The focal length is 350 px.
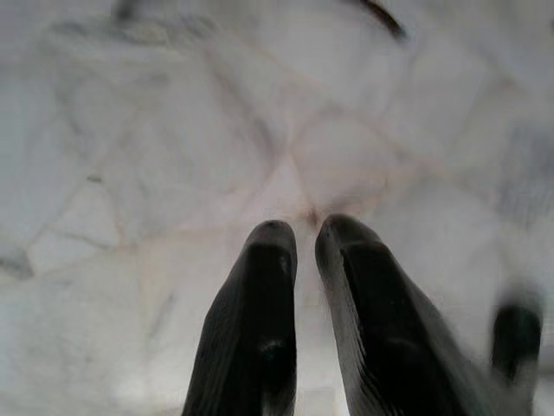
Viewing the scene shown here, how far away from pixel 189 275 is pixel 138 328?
0.469ft

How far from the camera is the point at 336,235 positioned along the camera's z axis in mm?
82

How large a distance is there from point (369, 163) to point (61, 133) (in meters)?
0.724

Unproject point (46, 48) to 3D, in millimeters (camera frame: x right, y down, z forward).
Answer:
(-584, -399, 870)

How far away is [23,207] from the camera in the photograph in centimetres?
81.3

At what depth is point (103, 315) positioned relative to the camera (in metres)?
0.698

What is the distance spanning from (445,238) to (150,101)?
0.719m

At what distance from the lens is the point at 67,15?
2.881ft

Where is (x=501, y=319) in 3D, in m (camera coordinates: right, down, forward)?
(0.410, 0.206, 0.646)

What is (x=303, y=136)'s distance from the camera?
753 millimetres

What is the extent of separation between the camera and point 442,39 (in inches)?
32.01

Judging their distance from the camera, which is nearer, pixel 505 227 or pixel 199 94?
pixel 505 227

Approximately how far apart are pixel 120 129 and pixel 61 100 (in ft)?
0.581

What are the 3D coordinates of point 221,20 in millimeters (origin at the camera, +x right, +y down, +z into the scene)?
(-144, -458, 851)

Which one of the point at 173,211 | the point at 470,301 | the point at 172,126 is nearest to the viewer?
the point at 470,301

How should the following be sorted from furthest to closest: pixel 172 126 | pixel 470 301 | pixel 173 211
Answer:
pixel 172 126, pixel 173 211, pixel 470 301

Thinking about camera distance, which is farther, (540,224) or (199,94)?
(199,94)

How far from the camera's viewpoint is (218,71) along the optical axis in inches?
32.62

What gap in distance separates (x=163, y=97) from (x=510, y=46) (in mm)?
821

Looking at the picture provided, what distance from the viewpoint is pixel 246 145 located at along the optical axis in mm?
763

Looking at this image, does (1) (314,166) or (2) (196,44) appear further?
(2) (196,44)

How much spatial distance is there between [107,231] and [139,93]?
1.116ft

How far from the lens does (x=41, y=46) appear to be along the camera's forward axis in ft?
2.858
